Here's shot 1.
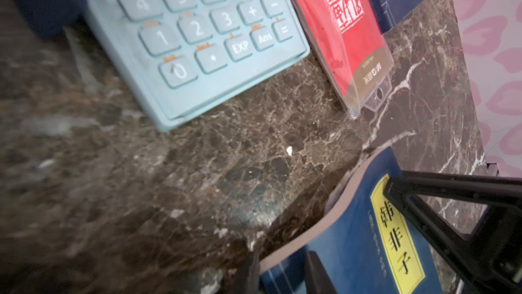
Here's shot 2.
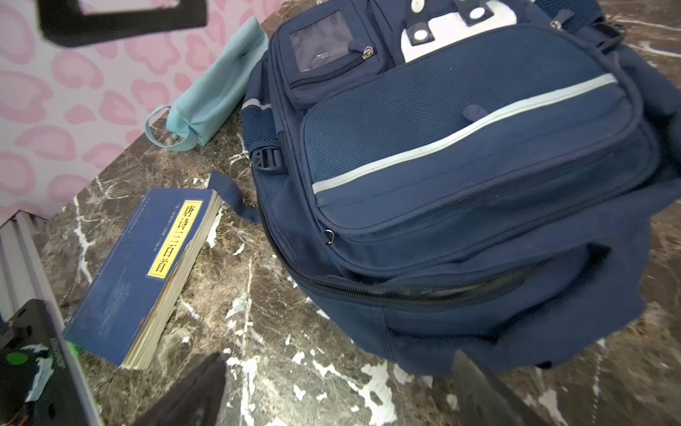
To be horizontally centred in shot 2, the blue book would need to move right.
